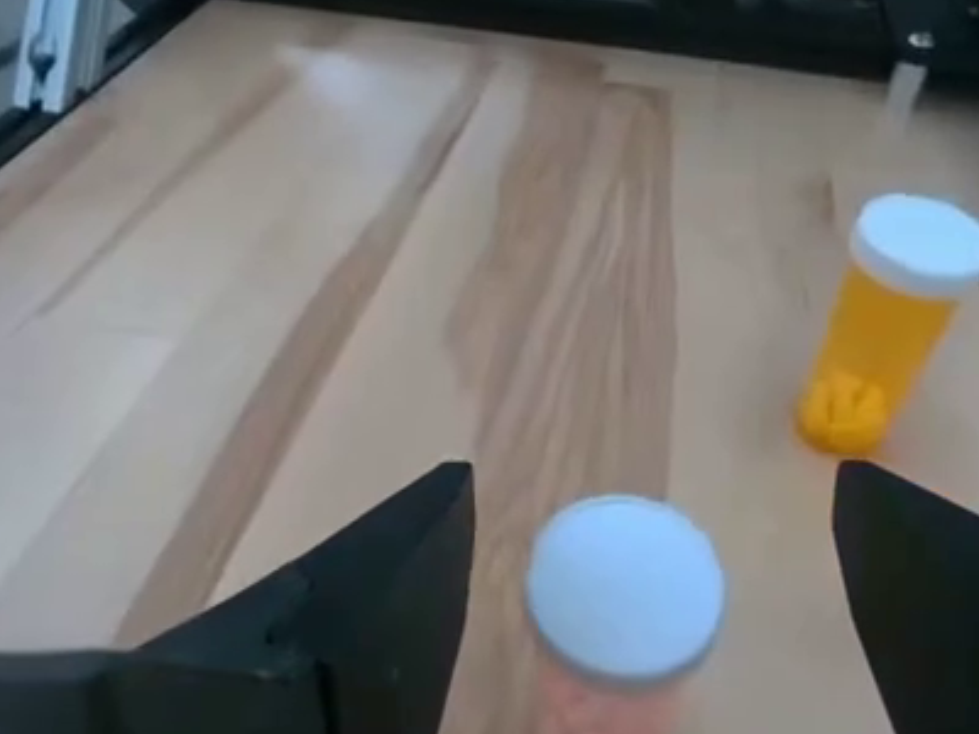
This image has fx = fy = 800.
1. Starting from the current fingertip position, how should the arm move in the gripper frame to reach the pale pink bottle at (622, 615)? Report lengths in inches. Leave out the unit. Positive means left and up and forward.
0.1, -0.4, -0.6
